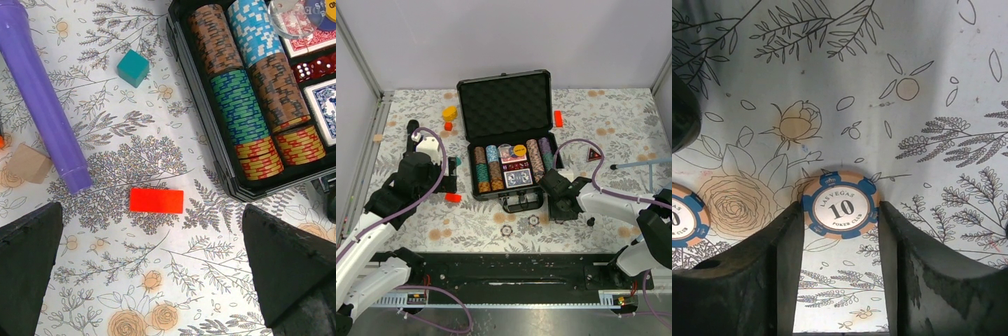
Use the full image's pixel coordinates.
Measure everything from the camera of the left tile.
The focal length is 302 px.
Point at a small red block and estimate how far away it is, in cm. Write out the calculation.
Location: (156, 200)
Endpoints: (129, 199), (183, 202)
Size in the image = sqrt((183 - 129)**2 + (202 - 199)**2) = 54 px
Physical size ~ 5.6 cm
Depth = focal length * physical size / size in the image = 302 * 5.6 / 54 = 31.3 cm
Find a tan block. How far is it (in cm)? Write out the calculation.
Location: (29, 162)
Endpoints: (12, 155), (48, 173)
Size in the image = sqrt((48 - 12)**2 + (173 - 155)**2) = 40 px
Physical size ~ 3.8 cm
Depth = focal length * physical size / size in the image = 302 * 3.8 / 40 = 28.7 cm
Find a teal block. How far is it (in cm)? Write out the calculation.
Location: (134, 68)
Endpoints: (121, 59), (146, 77)
Size in the image = sqrt((146 - 121)**2 + (77 - 59)**2) = 31 px
Physical size ~ 3.1 cm
Depth = focal length * physical size / size in the image = 302 * 3.1 / 31 = 30.2 cm
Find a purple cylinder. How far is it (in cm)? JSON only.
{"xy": [30, 90], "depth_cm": 30.1}
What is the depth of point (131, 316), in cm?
31.0
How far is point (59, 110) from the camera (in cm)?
30.6
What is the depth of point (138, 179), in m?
0.326
